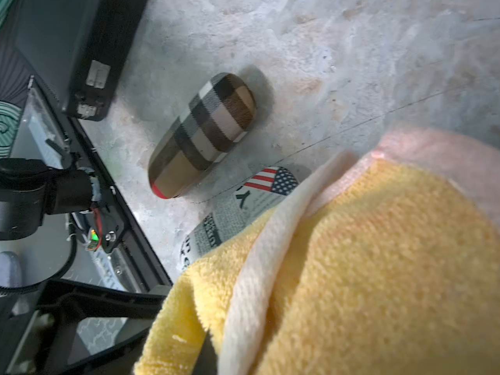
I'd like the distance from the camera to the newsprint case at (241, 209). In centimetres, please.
24.6 cm or so.
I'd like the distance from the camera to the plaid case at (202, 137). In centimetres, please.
26.5 cm or so.
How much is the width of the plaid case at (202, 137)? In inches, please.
It measures about 2.4 in.
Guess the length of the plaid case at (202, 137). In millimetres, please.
Somewhere around 155 mm.
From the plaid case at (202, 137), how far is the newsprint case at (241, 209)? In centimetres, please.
I get 7.9 cm.
